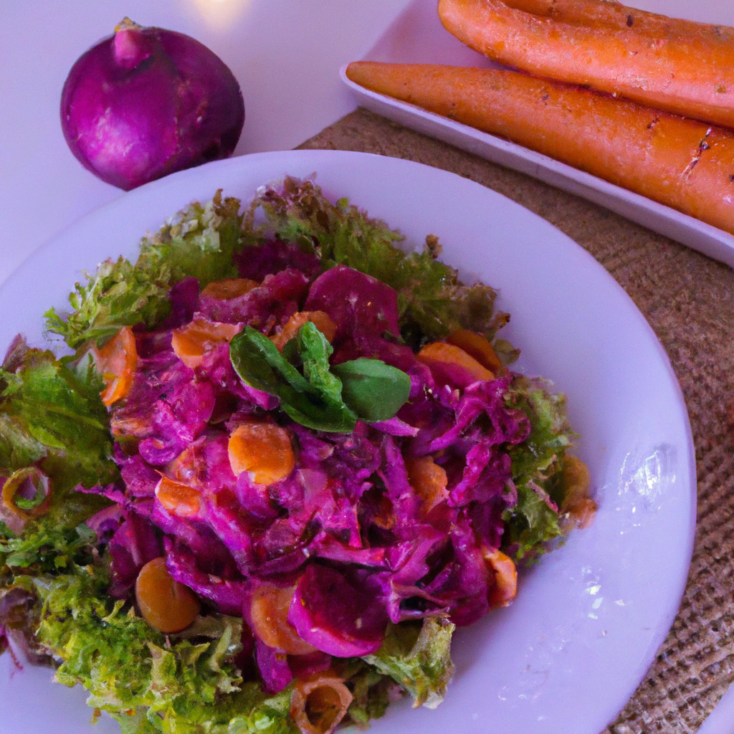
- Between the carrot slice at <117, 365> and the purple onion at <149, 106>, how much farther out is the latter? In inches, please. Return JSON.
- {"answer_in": 2.4}
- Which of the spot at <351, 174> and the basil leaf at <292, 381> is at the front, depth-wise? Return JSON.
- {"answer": "basil leaf at <292, 381>"}
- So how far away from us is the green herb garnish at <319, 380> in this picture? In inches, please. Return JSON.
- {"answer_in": 12.8}
